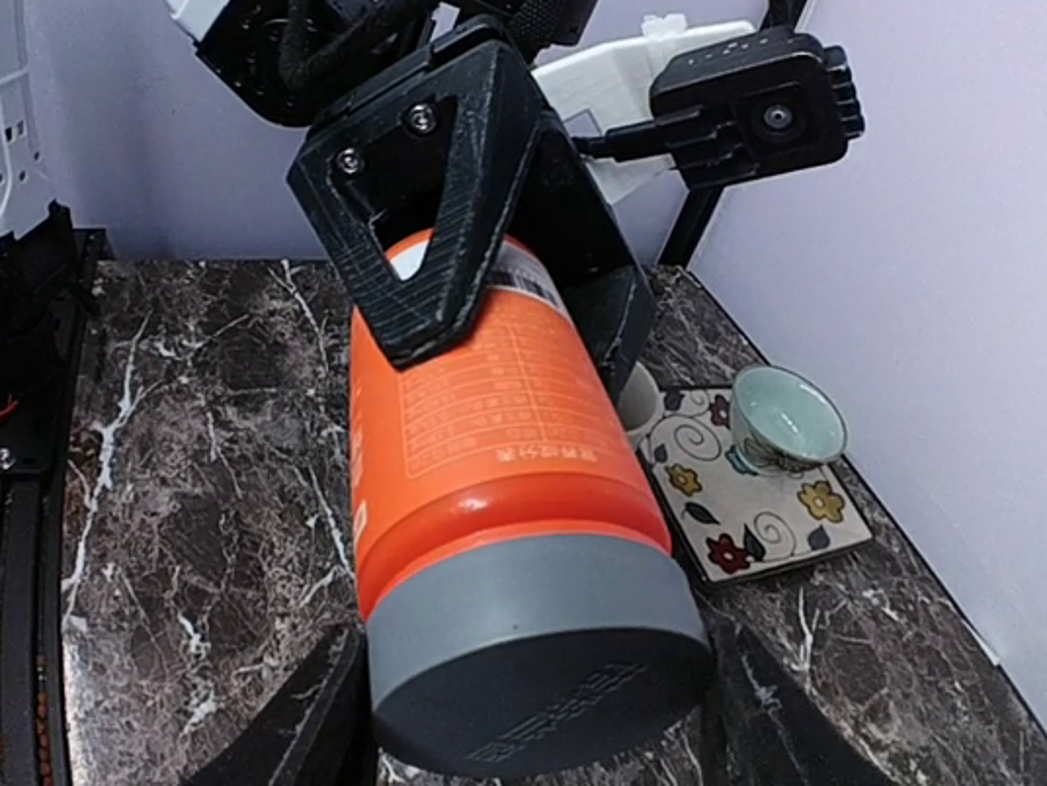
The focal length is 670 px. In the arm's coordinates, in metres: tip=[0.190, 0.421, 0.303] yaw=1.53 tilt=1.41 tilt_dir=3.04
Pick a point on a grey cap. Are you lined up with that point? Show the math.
Grey cap: pixel (536, 667)
Spot straight below the gripper: (539, 658)
Error right in the image ≈ -0.007 m
Error up in the image ≈ -0.010 m
Image right, in the arm's axes = (cos(yaw), sin(yaw)) = (cos(1.53), sin(1.53)) = (0.041, 0.999)
Image up, in the arm's axes = (-sin(yaw), cos(yaw)) = (-0.999, 0.041)
Move = error right * image right + error up * image up = -0.007 * (0.041, 0.999) + (-0.010) * (-0.999, 0.041) = (0.010, -0.007) m
Goal = tip + move = (0.190, 0.421) + (0.010, -0.007) = (0.200, 0.414) m
Distance to move = sqrt(0.010^2 + (-0.007)^2) = 0.012 m
Lined up (within 0.02 m)? 0.012 < 0.02, so yes
